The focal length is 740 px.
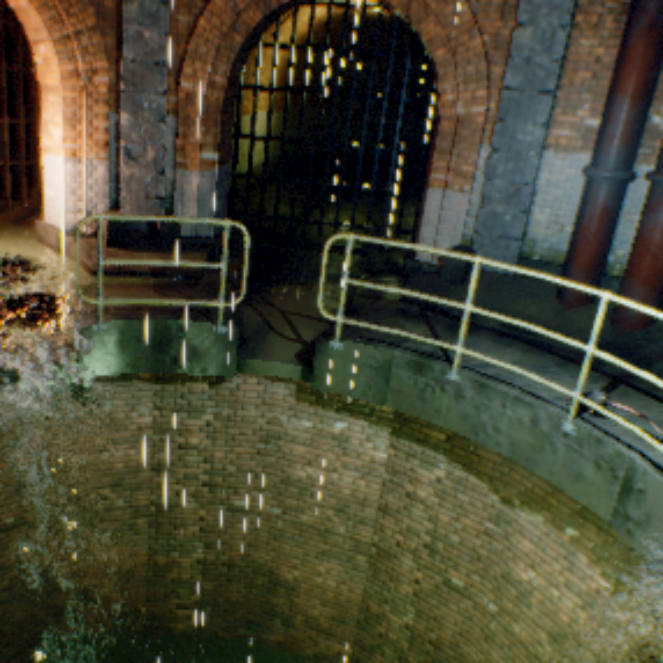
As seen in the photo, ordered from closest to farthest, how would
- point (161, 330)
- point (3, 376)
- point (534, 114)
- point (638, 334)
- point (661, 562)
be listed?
point (661, 562)
point (3, 376)
point (161, 330)
point (638, 334)
point (534, 114)

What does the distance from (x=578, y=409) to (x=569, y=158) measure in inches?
179

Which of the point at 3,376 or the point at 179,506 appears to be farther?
the point at 179,506

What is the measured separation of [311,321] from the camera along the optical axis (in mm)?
10313

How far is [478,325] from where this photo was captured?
33.5 feet

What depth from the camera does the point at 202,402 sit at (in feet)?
31.3

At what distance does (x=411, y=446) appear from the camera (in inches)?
361

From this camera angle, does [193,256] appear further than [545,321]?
Yes

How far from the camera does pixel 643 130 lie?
10281mm

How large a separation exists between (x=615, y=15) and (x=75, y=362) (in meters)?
7.95

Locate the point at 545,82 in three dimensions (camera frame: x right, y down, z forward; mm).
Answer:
(2687, -3170, 10625)

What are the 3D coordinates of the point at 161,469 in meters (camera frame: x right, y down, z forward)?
(-2.36, 1.91, 9.76)

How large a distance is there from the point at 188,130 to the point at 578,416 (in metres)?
7.18

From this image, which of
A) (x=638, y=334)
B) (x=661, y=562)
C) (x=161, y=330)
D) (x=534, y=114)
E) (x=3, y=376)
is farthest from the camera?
(x=534, y=114)

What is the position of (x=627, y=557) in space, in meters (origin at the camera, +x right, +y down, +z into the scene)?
(2.68, 2.14, 7.14)

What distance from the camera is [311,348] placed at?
9.70 metres

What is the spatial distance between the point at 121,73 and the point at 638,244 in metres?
7.33

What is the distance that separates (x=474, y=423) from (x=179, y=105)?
21.6 feet

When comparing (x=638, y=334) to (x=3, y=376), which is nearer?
(x=3, y=376)

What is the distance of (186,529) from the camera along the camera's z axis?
33.1 ft

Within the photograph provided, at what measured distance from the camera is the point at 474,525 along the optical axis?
28.8 ft

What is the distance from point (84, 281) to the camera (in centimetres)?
1019

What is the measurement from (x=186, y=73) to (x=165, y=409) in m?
5.08
